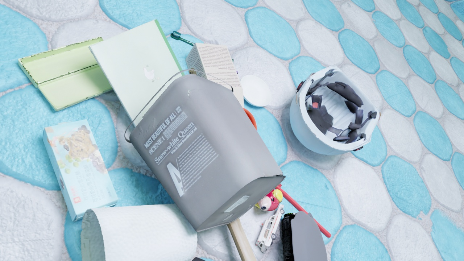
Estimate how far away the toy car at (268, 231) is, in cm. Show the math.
Opposite edges: (281, 204), (261, 251)
Actual size ~ 11.7 cm
Size in pixels = sqrt((281 - 261)**2 + (251 - 204)**2) = 51 px
Focal length ~ 330 px
Depth = focal length * actual size / size in pixels = 330 * 11.7 / 51 = 75.7 cm
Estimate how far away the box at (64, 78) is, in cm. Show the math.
Opposite edges: (18, 63), (103, 39)
Actual size ~ 18.5 cm
Size in pixels = sqrt((103 - 18)**2 + (63 - 39)**2) = 88 px
Depth = focal length * actual size / size in pixels = 330 * 18.5 / 88 = 69.4 cm
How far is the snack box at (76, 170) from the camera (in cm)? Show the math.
Opposite edges: (61, 122), (95, 208)
Actual size ~ 16.6 cm
Size in pixels = sqrt((95 - 61)**2 + (208 - 122)**2) = 92 px
Depth = focal length * actual size / size in pixels = 330 * 16.6 / 92 = 59.5 cm
